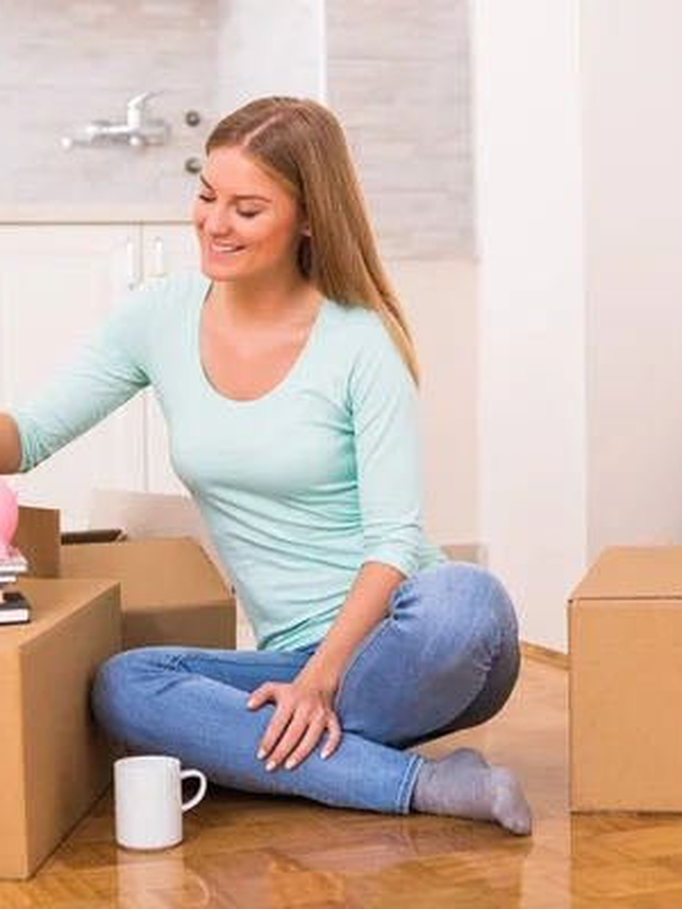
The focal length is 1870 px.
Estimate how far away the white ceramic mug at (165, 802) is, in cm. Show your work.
Edges: (160, 754), (160, 850)
True size ≈ 10.5 cm
Size in the image = 850 - 754 = 96 px
Distance = focal length · true size / size in the image = 1870 · 10.5 / 96 = 204.5 cm
